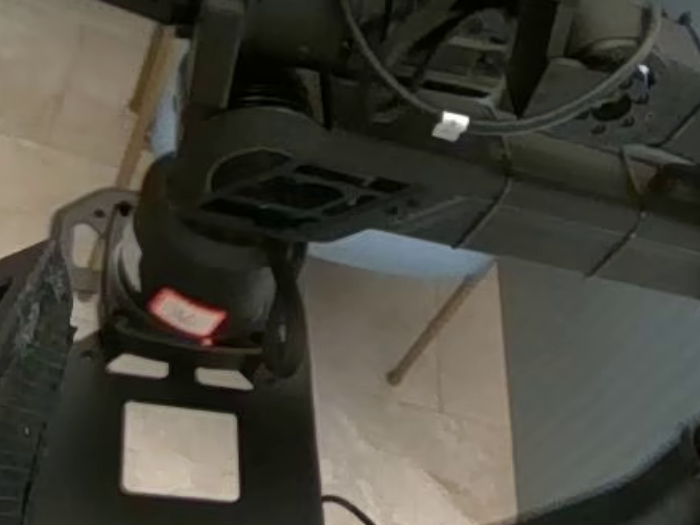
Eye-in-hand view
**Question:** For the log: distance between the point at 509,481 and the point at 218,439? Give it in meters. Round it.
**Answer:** 1.3 m

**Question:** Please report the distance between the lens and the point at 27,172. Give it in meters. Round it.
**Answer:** 1.8 m

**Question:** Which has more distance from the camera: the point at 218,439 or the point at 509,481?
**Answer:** the point at 509,481

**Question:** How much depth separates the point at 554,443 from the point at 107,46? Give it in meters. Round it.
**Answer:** 0.4 m

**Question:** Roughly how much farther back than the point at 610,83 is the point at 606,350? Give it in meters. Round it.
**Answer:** 1.2 m

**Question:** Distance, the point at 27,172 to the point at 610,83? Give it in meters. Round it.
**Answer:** 1.5 m

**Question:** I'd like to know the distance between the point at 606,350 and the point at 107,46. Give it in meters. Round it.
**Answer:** 1.1 m

